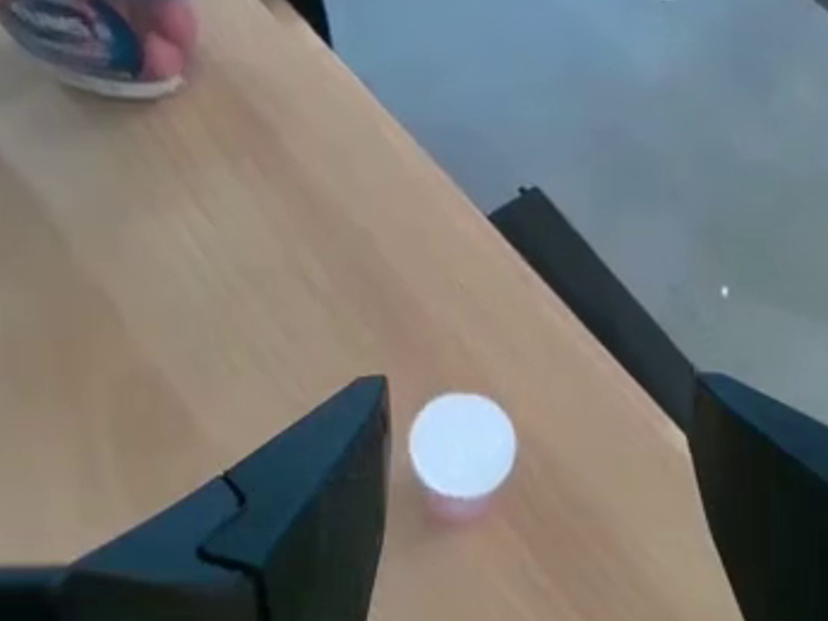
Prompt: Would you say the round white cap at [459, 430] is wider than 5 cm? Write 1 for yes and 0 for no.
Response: 0

